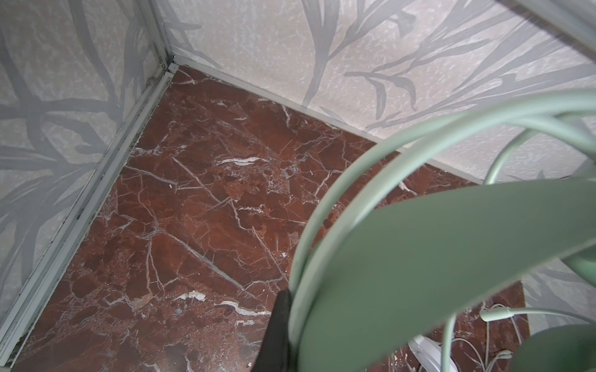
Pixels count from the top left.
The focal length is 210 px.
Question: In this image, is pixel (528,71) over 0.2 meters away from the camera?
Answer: Yes

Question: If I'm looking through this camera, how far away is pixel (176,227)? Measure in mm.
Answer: 426

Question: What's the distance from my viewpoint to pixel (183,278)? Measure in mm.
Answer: 404

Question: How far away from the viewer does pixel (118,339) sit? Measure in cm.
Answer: 35.5

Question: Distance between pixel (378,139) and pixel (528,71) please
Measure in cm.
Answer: 32.4

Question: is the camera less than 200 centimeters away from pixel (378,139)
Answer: Yes

